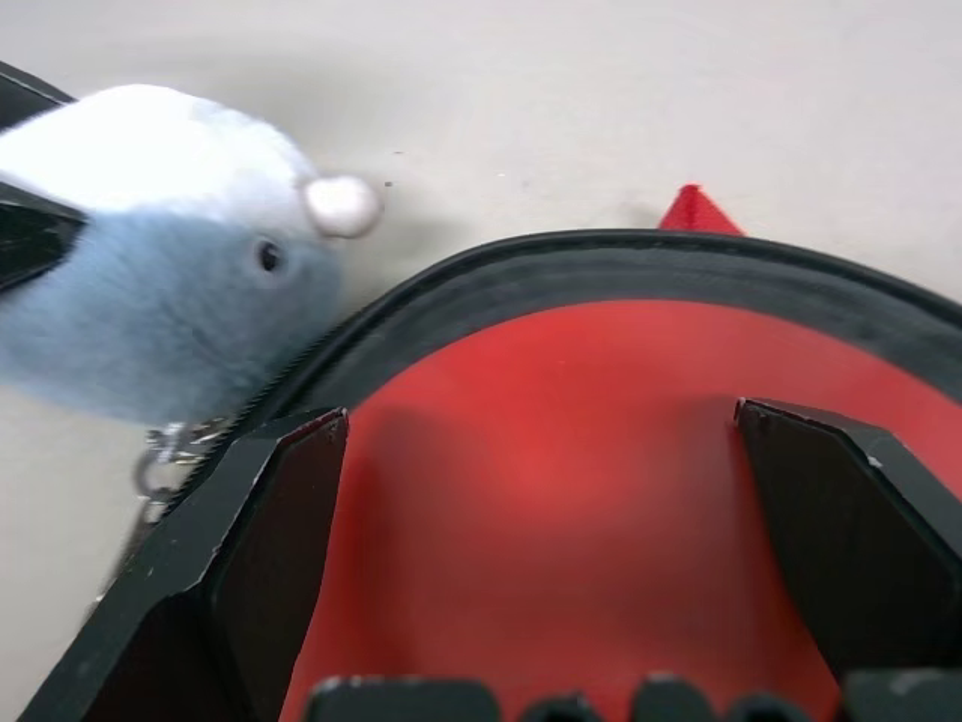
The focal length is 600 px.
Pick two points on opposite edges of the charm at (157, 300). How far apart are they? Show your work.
Physical size ~ 6.5 cm
Edge pixels: (127, 420), (209, 101)
Apparent size = sqrt((209 - 127)**2 + (420 - 101)**2) = 329 px
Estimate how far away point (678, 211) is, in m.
0.15
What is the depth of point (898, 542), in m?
0.07
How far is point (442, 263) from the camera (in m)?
0.12
